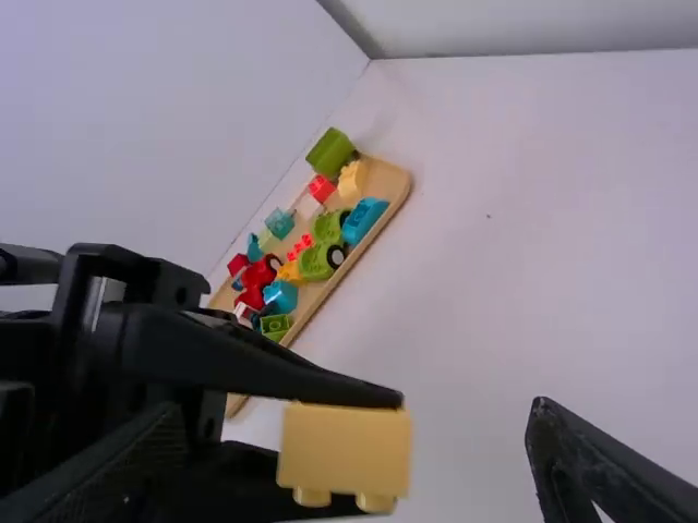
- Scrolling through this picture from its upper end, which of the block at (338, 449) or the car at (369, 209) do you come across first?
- The car
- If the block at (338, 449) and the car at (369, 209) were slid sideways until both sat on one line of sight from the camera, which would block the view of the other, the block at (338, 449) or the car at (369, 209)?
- The block
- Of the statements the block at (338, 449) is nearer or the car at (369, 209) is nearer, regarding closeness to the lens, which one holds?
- The block is nearer
